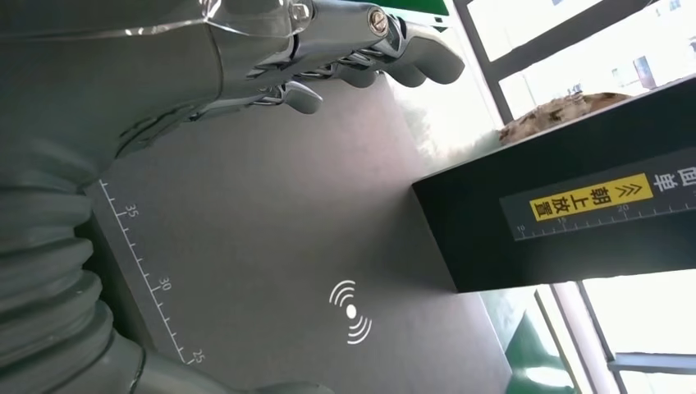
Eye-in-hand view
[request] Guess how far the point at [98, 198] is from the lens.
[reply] 19.6 centimetres
